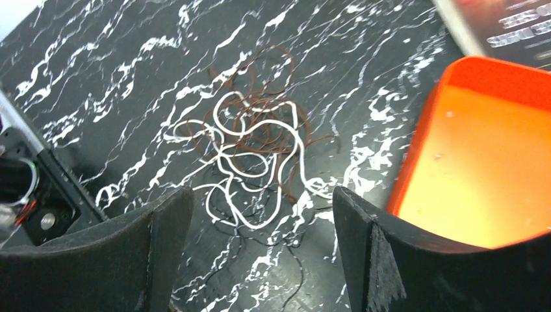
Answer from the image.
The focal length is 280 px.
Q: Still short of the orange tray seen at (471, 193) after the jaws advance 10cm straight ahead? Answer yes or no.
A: No.
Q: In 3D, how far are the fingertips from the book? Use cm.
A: 34cm.
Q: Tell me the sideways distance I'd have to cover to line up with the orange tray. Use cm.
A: Right 21cm.
